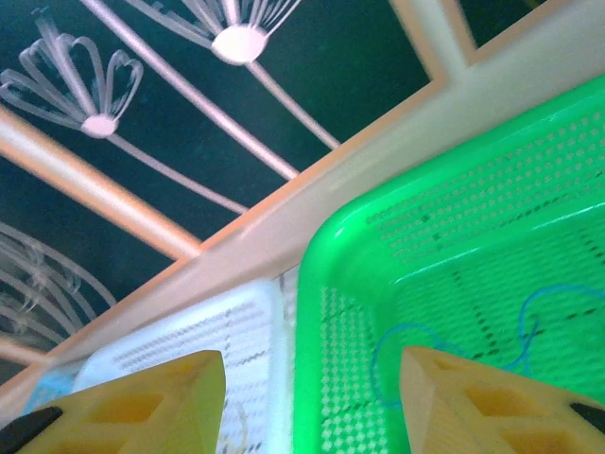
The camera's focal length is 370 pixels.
I want to know how far the green basket @ 326,255 is from the spot at 279,46. [millimeters] Format: JSON Answer: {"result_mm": 183}
Quick one: depth of the green basket @ 326,255 (millimeters)? Format: JSON Answer: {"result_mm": 339}
Looking at this photo, is the spot at 152,284 farther from the camera than the spot at 279,46? Format: JSON Answer: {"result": true}
camera to the spot at 600,126 distance pls
[millimeters] Format: JSON Answer: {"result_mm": 262}
camera distance: the spot at 454,373 less than the spot at 485,124? Format: JSON Answer: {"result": true}
Range to the spot at 157,296 (millimeters)? Format: JSON Answer: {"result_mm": 501}
Give me the range from the camera to the spot at 58,149. [millimeters] Format: JSON Answer: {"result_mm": 350}
